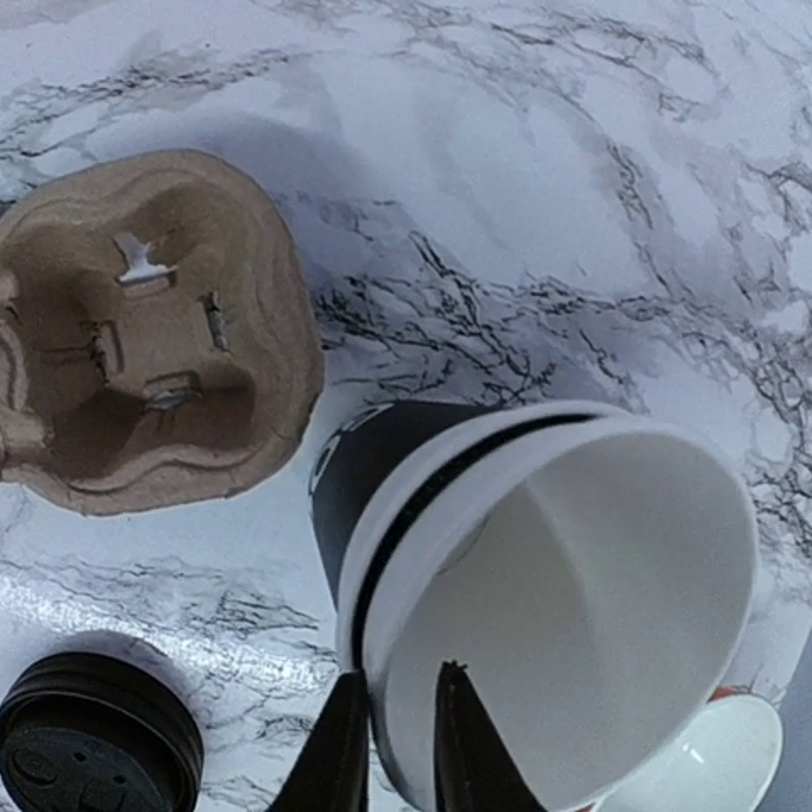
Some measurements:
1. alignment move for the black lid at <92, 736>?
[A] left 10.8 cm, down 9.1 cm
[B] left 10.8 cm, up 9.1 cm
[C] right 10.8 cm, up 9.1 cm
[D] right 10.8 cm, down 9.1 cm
A
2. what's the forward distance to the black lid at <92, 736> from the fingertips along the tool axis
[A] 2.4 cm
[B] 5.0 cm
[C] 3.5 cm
C
